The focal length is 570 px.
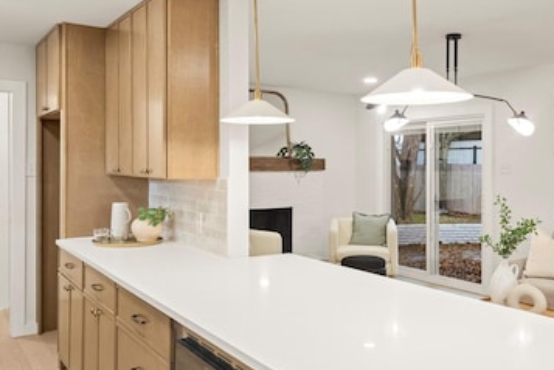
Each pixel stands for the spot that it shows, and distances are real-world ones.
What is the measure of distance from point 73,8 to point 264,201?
12.3 feet

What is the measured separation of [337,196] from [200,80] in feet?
15.4

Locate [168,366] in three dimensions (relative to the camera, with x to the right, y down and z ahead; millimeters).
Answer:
(-409, 691, 2305)

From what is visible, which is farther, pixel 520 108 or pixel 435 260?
pixel 435 260

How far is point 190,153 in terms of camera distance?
126 inches

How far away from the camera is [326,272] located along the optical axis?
2826 millimetres

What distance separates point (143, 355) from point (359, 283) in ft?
3.20

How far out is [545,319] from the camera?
194cm

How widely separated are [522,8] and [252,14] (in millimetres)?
1676

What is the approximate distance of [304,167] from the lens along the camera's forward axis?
7040mm

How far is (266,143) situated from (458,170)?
236 centimetres

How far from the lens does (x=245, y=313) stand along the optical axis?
209 cm

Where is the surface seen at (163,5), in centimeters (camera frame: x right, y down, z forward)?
(-61, -98, 312)

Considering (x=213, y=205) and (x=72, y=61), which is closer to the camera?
(x=213, y=205)

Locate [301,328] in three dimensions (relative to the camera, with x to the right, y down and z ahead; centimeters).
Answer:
(9, 46, 188)

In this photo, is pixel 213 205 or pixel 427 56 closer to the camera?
pixel 213 205

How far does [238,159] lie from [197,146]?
230 millimetres

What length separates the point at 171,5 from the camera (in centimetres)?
310

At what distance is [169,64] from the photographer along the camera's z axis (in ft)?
10.2

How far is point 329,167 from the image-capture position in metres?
7.56

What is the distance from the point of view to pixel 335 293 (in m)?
2.39

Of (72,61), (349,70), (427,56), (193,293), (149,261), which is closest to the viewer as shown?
(193,293)

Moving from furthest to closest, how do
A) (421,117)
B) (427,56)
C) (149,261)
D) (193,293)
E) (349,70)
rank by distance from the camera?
(421,117), (349,70), (427,56), (149,261), (193,293)
